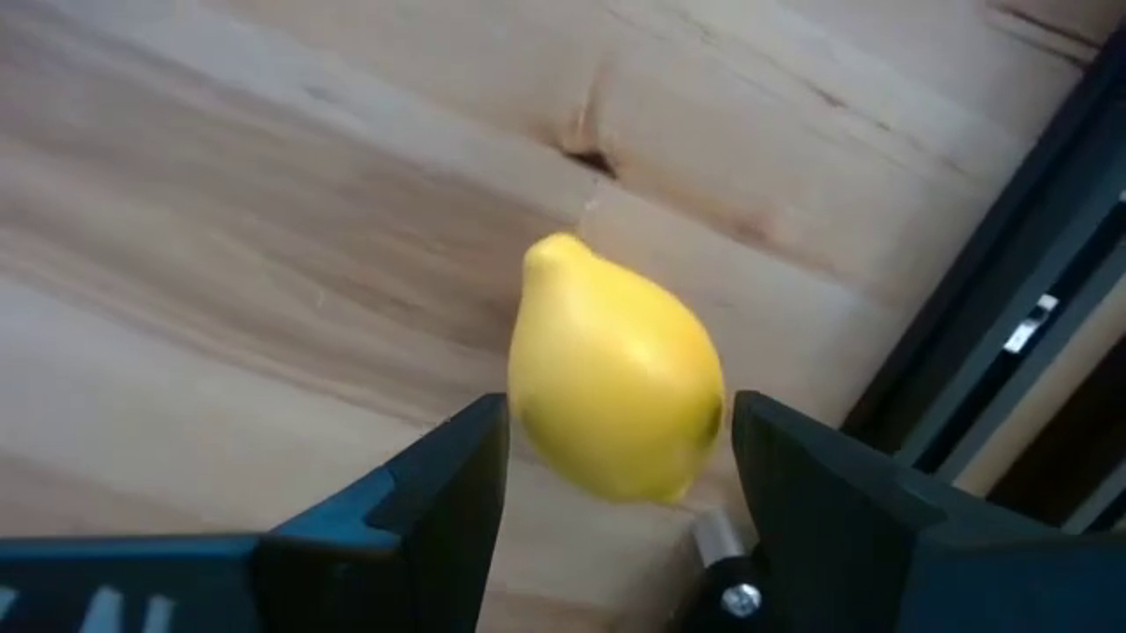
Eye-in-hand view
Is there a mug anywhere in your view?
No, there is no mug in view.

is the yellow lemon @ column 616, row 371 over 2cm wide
yes

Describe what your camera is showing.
A yellow lemon rests on a light wooden surface between the dark jaws of your gripper, with a dark metal rail along the right side.

